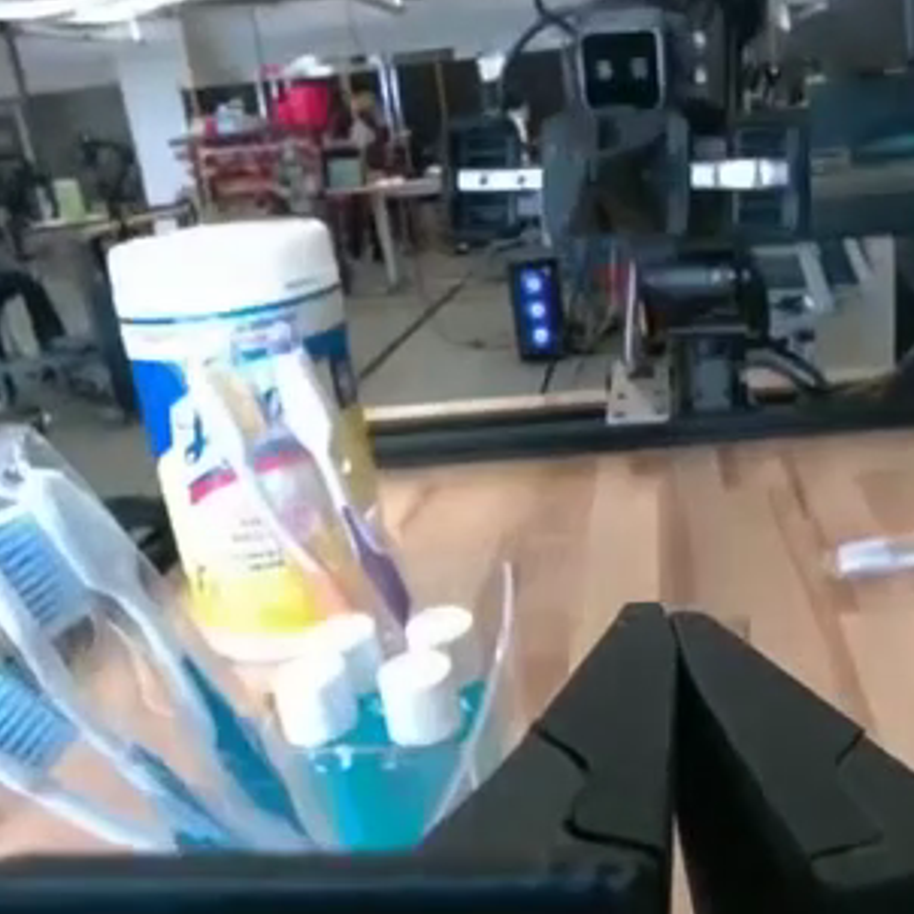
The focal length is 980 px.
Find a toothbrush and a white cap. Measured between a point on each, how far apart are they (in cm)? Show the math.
Toothbrush: at (89, 540), depth: about 21.9 cm
White cap: at (419, 676), depth: about 30.5 cm
Offset across the image: about 7.7 cm
Depth offset = 30.5 - 21.9 = 8.6 cm
Straight-line distance = sqrt(offset across the image^2 + depth offset^2) = sqrt(7.7^2 + 8.6^2) = 11.5 cm
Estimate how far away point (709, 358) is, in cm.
74.1
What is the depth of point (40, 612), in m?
0.20
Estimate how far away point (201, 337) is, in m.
0.45
